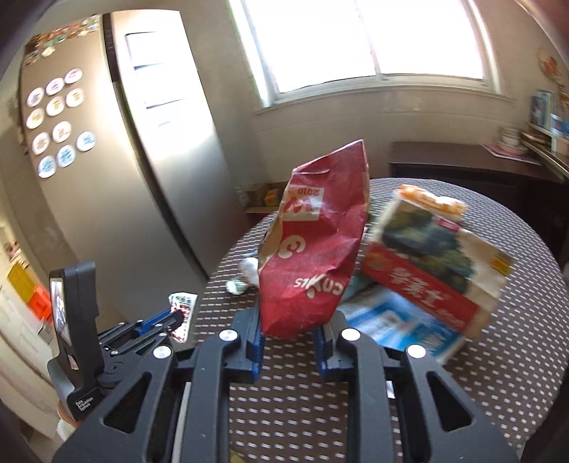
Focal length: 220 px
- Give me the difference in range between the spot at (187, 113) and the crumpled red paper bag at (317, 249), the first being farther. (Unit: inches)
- 30.1 inches
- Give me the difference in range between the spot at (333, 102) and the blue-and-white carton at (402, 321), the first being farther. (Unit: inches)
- 32.8 inches
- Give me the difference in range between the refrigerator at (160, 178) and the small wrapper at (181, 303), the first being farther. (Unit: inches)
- 21.5 inches
